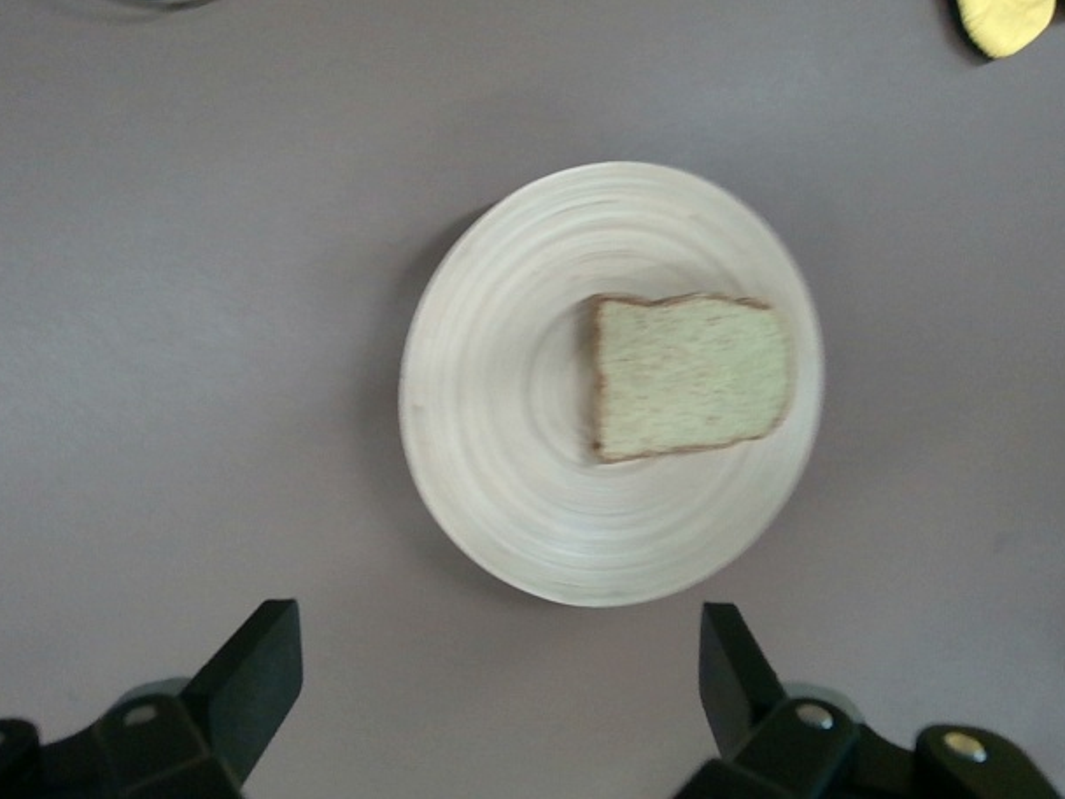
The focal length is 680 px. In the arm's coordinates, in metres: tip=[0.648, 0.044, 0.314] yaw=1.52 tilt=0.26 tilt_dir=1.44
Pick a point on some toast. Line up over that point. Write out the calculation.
Toast: at (689, 375)
Where the gripper would land: (417, 441)
Offset right in the image ≈ 0.191 m
Offset up in the image ≈ 0.033 m
Image right, in the arm's axes = (cos(yaw), sin(yaw)) = (cos(1.52), sin(1.52)) = (0.051, 0.999)
Image up, in the arm's axes = (-sin(yaw), cos(yaw)) = (-0.999, 0.051)
Move = offset right × image right + offset up × image up = 0.191 × (0.051, 0.999) + 0.033 × (-0.999, 0.051) = (-0.023, 0.192) m
New position = tip + move = (0.648, 0.044) + (-0.023, 0.192) = (0.625, 0.236) m
Length of the move = √((-0.023)² + 0.192²) = 0.193 m
Lined up before the move (within 0.02 m)? 0.193 ≥ 0.02, so no
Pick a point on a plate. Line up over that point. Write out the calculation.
Plate: at (503, 414)
Where the gripper would land: (417, 441)
Offset right in the image ≈ 0.061 m
Offset up in the image ≈ 0.010 m
Image right, in the arm's axes = (cos(yaw), sin(yaw)) = (cos(1.52), sin(1.52)) = (0.051, 0.999)
Image up, in the arm's axes = (-sin(yaw), cos(yaw)) = (-0.999, 0.051)
Move = offset right × image right + offset up × image up = 0.061 × (0.051, 0.999) + 0.010 × (-0.999, 0.051) = (-0.007, 0.061) m
New position = tip + move = (0.648, 0.044) + (-0.007, 0.061) = (0.641, 0.105) m
Length of the move = √((-0.007)² + 0.061²) = 0.061 m
Lined up before the move (within 0.02 m)? 0.061 ≥ 0.02, so no
